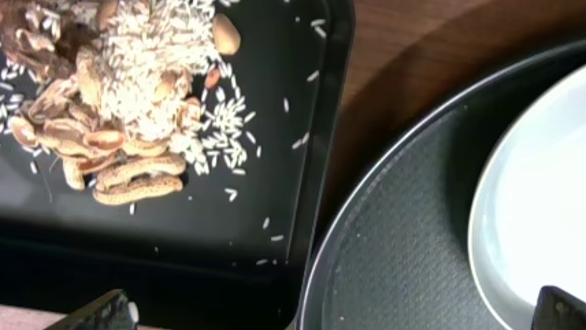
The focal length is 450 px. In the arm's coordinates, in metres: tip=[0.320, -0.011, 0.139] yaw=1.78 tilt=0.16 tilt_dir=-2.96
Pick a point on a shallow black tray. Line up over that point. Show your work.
Shallow black tray: pixel (43, 249)
Going straight down, the gripper lands at: (334, 148)
Offset right in the picture ≈ -0.167 m
Offset up in the picture ≈ -0.068 m
Picture right, in the arm's axes = (cos(yaw), sin(yaw)) = (cos(1.78), sin(1.78)) = (-0.208, 0.978)
Picture up, in the arm's axes = (-sin(yaw), cos(yaw)) = (-0.978, -0.208)
Move = offset right × picture right + offset up × picture up = -0.167 × (-0.208, 0.978) + (-0.068) × (-0.978, -0.208) = (0.101, -0.149) m
Target = tip + move = (0.320, -0.011) + (0.101, -0.149) = (0.421, -0.160) m
Distance to move = √(0.101² + (-0.149)²) = 0.180 m
Lined up to begin with (within 0.02 m)? 0.180 ≥ 0.02, so no
